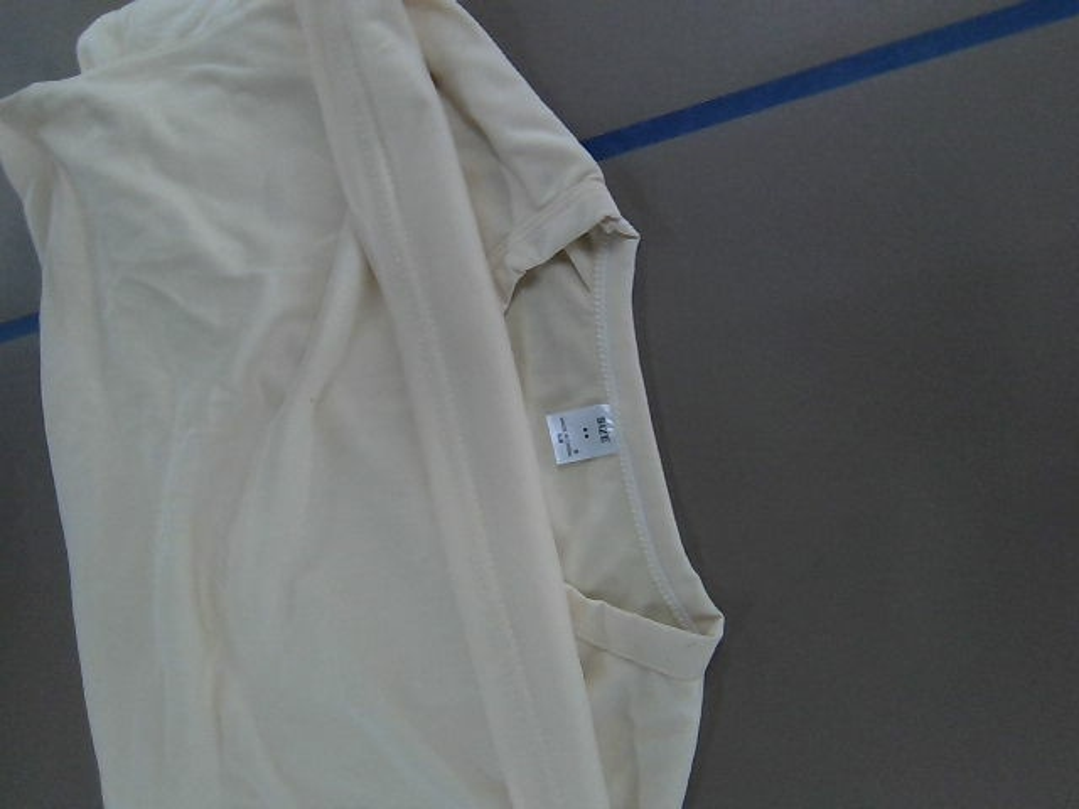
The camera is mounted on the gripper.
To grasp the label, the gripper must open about 2.6cm.
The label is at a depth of 31.3cm.
